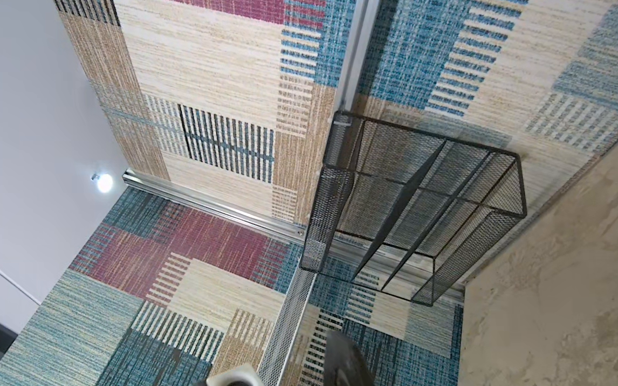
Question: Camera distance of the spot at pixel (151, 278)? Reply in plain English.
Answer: Roughly 85.2 cm from the viewpoint.

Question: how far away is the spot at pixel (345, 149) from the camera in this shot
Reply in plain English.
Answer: Maybe 67.4 cm.

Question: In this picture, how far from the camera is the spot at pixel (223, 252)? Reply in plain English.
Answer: That's 92.5 cm.

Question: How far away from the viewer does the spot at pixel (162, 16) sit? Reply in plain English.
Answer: It's about 63.5 cm away.

